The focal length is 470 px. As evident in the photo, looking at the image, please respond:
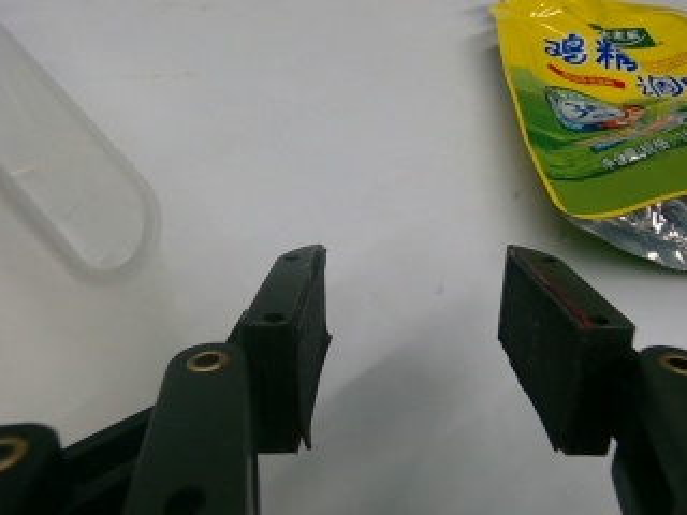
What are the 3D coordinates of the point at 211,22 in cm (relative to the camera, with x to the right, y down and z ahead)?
(-7.0, -12.5, 25.0)

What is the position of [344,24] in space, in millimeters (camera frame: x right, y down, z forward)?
(1, -126, 251)

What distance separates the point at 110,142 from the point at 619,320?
0.183 meters

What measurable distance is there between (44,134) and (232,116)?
0.234 ft

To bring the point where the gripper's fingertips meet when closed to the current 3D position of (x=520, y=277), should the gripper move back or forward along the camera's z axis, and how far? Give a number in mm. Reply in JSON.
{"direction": "back", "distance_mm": 23}

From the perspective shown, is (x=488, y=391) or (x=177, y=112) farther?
(x=177, y=112)

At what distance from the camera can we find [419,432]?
0.373ft

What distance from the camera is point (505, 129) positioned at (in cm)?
19.3

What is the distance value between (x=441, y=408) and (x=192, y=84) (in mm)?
174

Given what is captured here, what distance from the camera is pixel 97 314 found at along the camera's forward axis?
0.443ft

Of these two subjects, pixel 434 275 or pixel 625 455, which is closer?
pixel 625 455

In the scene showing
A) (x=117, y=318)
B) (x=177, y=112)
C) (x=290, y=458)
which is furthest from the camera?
(x=177, y=112)

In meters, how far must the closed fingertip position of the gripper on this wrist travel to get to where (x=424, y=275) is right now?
0.033

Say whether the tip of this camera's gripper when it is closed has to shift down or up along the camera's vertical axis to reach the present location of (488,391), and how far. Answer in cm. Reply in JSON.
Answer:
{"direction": "down", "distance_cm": 2.8}

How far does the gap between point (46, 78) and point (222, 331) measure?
161 mm

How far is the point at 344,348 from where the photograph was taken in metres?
0.128

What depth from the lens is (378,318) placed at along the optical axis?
134mm

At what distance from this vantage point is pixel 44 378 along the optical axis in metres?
0.123

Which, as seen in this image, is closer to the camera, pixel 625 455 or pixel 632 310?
pixel 625 455

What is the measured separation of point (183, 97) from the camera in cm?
20.4

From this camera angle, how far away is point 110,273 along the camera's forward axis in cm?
14.4

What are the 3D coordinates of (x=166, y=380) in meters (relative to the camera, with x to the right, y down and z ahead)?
(-0.024, 0.017, 0.064)

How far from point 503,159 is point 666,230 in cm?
6.4

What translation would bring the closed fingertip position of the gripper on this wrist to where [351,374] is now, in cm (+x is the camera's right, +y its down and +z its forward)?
(-1.4, 2.3, 1.1)

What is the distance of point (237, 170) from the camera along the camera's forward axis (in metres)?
0.174

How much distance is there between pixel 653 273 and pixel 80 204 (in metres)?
0.192

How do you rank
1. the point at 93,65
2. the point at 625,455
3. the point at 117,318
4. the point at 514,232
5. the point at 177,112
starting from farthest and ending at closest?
the point at 93,65 → the point at 177,112 → the point at 514,232 → the point at 117,318 → the point at 625,455
